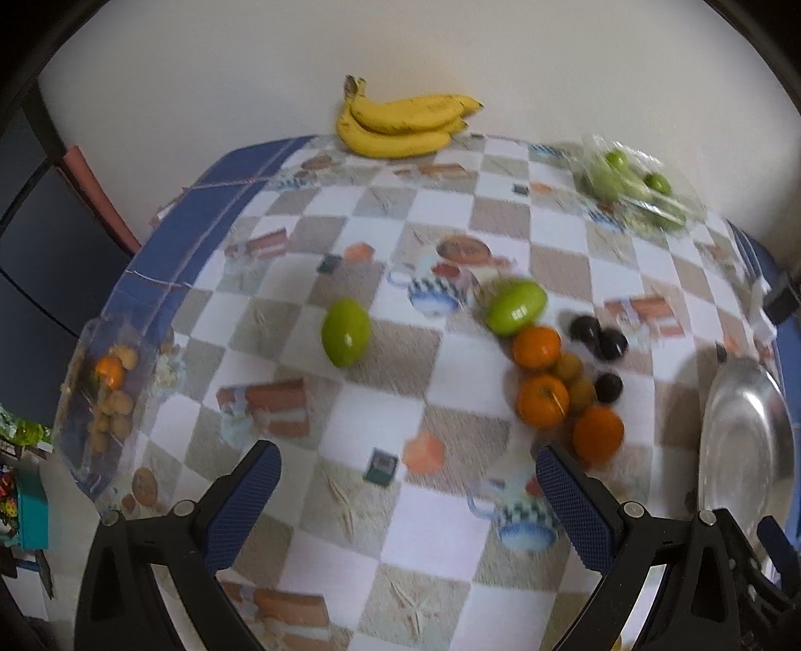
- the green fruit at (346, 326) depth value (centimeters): 22.5
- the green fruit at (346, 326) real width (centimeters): 3.6
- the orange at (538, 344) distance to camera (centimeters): 20.5
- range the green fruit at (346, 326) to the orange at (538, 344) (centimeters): 14.1
